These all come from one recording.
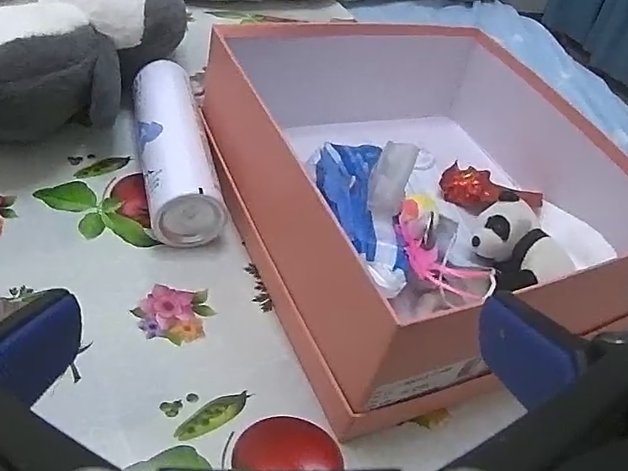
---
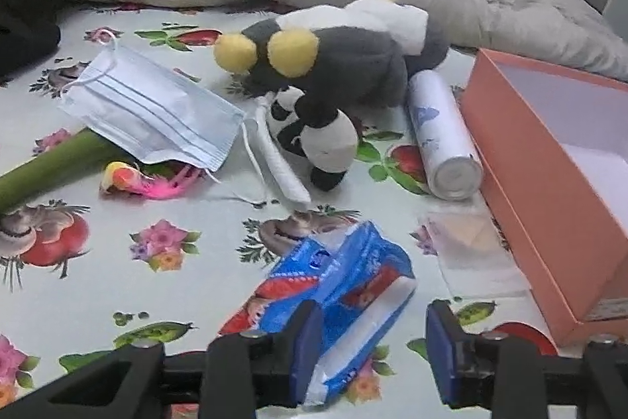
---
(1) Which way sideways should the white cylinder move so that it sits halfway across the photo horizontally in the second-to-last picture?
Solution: right
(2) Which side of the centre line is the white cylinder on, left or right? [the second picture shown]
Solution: right
